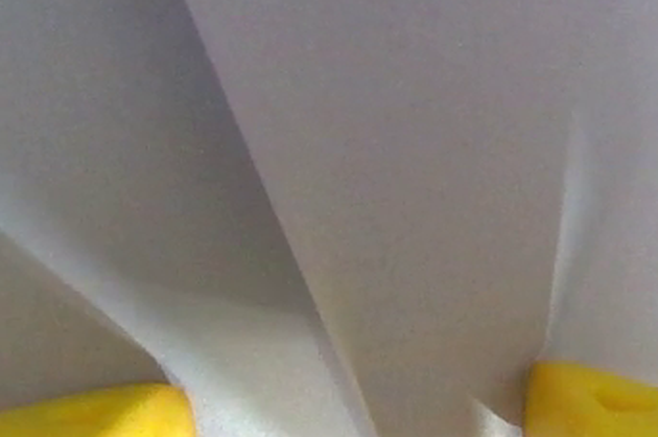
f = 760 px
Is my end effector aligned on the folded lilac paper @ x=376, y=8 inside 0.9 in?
no
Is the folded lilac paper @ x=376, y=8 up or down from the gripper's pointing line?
up
